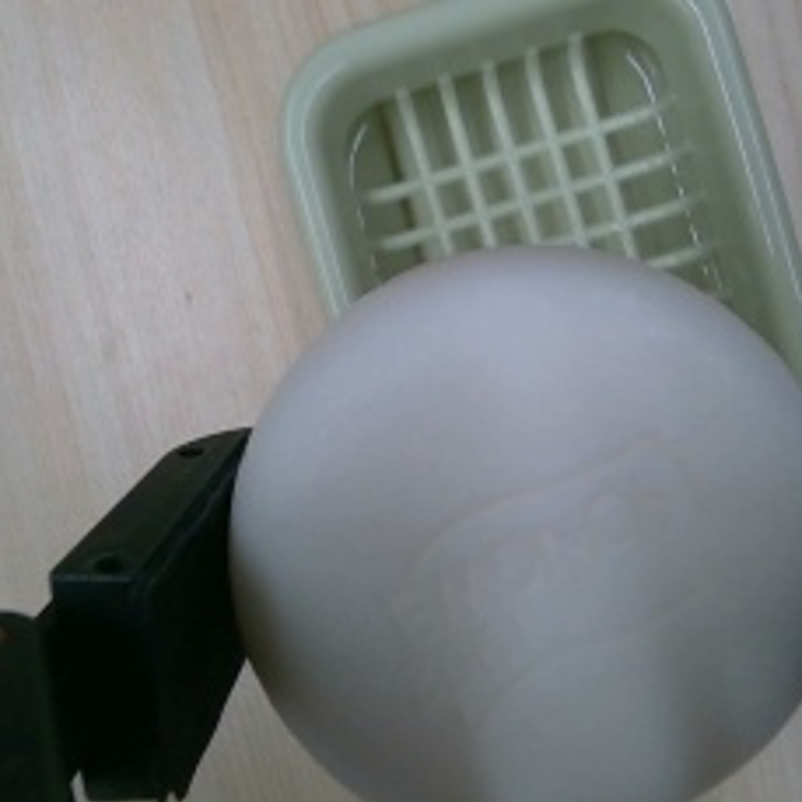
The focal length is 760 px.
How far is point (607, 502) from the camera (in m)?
0.066
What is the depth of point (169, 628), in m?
0.068
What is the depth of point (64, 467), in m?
0.178
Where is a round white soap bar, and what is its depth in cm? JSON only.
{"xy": [537, 527], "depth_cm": 6.6}
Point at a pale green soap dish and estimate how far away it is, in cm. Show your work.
Pixel: (520, 120)
Edges: (302, 218), (786, 218)
Span in the image = 786 - 302 = 484 px
Physical span ≈ 8.7 cm
Depth = focal length × physical span / span in the image = 760 × 8.7 / 484 = 13.7 cm
